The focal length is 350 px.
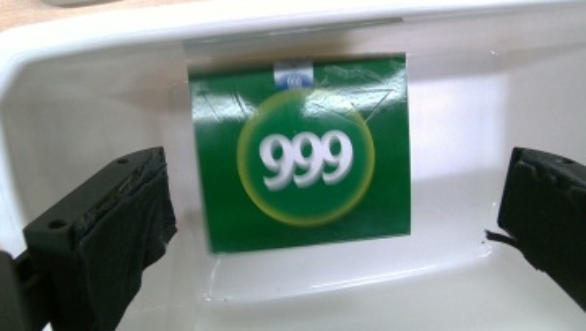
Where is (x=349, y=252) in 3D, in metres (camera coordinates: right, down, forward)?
(0.039, 0.059, 0.242)

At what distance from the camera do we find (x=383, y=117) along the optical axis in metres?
0.133

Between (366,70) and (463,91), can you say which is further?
(463,91)

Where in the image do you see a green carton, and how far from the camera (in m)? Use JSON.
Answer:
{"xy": [304, 156], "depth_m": 0.135}

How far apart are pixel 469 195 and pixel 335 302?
0.118 meters

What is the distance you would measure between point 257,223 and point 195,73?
0.200 ft

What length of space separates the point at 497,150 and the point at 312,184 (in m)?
0.165

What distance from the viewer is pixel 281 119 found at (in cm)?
13.1

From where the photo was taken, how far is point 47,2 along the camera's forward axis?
185 mm

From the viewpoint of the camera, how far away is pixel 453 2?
3.60 inches

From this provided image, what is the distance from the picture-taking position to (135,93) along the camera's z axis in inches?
7.06

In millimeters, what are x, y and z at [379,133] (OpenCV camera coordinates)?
(33, -12, 135)

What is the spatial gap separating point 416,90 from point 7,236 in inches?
8.18

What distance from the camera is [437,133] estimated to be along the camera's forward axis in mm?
227

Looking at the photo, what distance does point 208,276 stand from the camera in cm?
23.5

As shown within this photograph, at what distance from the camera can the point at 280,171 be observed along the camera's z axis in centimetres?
13.6

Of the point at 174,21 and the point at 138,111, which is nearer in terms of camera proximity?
the point at 174,21

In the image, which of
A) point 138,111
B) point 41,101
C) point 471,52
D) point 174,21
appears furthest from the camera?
point 471,52

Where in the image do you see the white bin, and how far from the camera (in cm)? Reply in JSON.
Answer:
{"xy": [5, 83], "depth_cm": 8.8}
